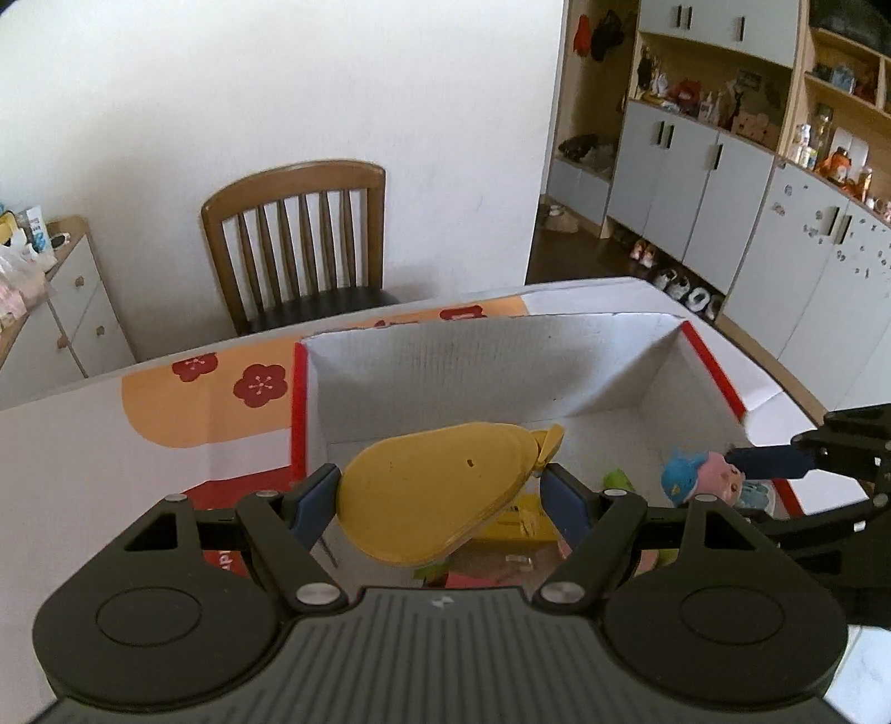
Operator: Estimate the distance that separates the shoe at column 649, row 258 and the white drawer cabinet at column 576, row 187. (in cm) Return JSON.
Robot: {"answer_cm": 75.1}
